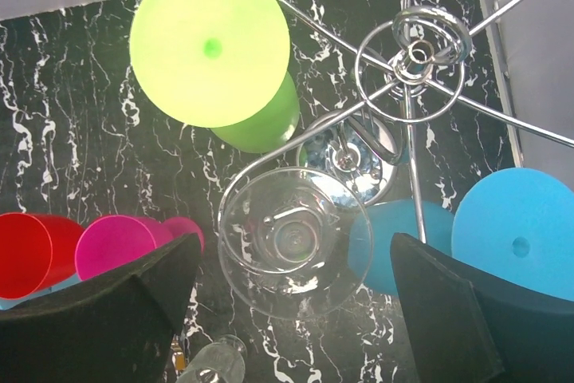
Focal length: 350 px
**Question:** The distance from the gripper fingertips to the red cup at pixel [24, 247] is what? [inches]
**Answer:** 15 inches

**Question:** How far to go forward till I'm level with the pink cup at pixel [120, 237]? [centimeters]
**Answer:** 12 centimeters

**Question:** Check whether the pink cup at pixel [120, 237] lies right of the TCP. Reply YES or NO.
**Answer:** NO

